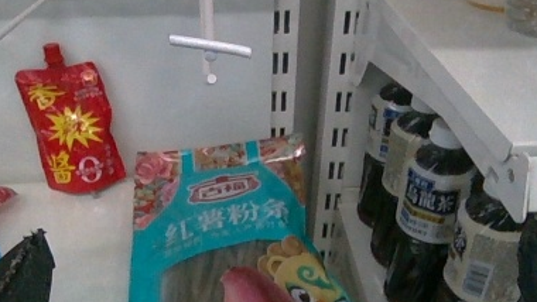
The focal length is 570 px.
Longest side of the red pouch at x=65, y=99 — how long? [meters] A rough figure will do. About 0.17m, I think.
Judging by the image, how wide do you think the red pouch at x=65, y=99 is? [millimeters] 89mm or so.
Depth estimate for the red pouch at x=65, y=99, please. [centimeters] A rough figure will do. I'd say 63cm.
